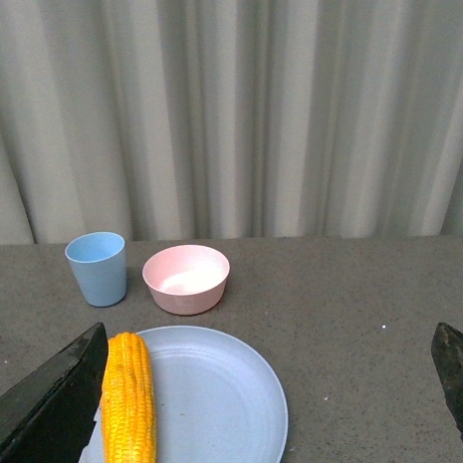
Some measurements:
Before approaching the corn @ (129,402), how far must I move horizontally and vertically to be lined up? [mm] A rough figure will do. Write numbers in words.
Left: ninety-seven millimetres, down: two hundred twenty-nine millimetres.

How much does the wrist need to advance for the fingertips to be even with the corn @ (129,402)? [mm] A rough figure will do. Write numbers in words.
One hundred fifty-eight millimetres.

